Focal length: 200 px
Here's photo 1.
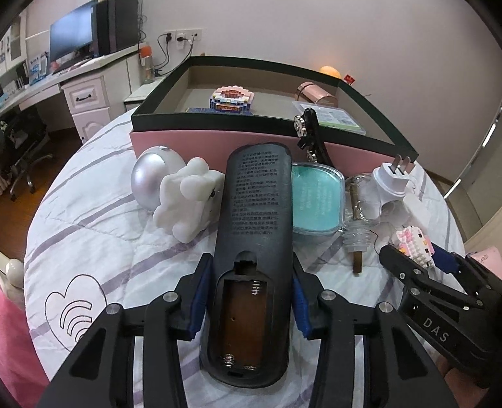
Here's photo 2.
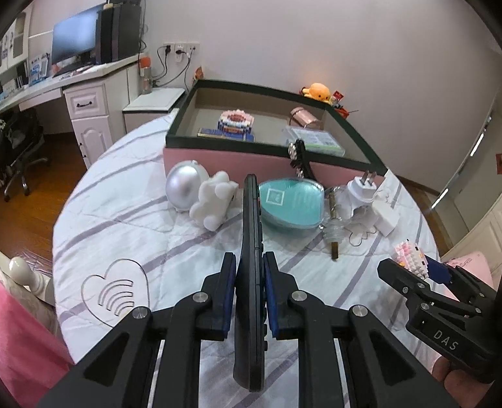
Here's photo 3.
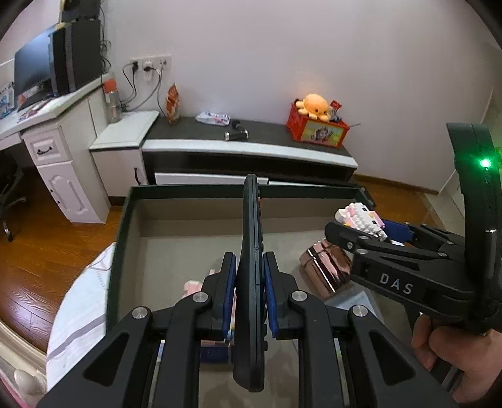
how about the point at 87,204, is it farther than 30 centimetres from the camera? Yes
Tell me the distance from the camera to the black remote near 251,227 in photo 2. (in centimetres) I'd estimate 11.3 centimetres.
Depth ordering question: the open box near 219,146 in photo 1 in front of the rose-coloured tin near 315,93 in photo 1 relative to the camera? Yes
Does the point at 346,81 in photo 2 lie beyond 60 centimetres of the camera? Yes
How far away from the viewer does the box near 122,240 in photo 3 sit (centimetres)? The box near 122,240 in photo 3 sits about 15.0 centimetres away.
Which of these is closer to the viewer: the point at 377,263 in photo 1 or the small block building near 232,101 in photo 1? The point at 377,263 in photo 1, I think.
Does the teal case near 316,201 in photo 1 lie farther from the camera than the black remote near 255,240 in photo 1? Yes
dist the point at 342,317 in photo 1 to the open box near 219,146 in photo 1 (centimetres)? Roughly 13.5 centimetres in a straight line.
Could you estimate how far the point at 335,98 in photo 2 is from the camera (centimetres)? That's 124.7 centimetres.
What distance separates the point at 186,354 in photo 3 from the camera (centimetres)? Roughly 4.5 centimetres.
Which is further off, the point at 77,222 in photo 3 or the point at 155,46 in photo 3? I'd go with the point at 77,222 in photo 3.
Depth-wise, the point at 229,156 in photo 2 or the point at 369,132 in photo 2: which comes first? The point at 229,156 in photo 2 is nearer the lens.
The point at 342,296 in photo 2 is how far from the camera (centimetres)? I'd estimate 15.9 centimetres.
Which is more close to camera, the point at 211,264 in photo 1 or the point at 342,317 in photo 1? The point at 342,317 in photo 1 is closest.
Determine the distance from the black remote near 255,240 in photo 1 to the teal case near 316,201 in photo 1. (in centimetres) Somewhere around 5.6 centimetres.
